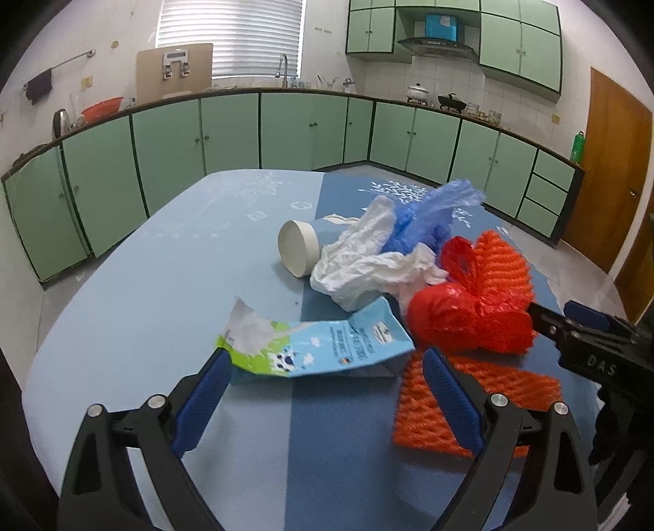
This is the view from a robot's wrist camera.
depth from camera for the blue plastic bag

roughly 6.0 inches

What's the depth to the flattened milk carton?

roughly 6.0 inches

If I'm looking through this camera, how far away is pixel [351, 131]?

roughly 82.4 inches

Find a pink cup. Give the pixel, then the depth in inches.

pink cup not found

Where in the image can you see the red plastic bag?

[454, 315]

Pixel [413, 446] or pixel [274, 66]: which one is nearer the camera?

pixel [413, 446]

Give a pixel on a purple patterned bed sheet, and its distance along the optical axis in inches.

not in the image

